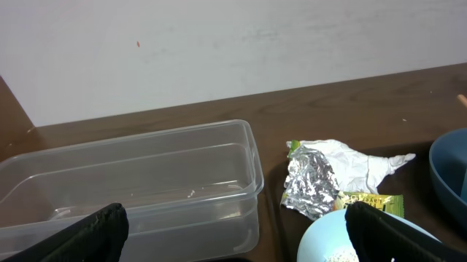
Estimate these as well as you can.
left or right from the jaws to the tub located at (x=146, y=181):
Left
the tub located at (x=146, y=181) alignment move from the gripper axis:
13 cm to the left / 15 cm down
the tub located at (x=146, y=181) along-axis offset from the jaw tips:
21 cm
